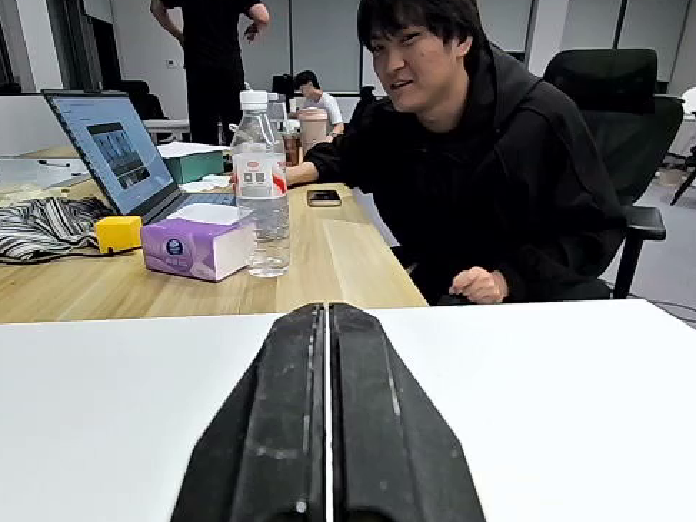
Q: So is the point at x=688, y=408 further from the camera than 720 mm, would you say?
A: Nope
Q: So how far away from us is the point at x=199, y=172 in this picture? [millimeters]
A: 1274
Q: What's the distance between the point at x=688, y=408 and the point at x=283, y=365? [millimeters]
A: 392
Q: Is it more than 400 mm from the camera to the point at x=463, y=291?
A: Yep
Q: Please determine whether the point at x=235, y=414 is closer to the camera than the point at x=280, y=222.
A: Yep
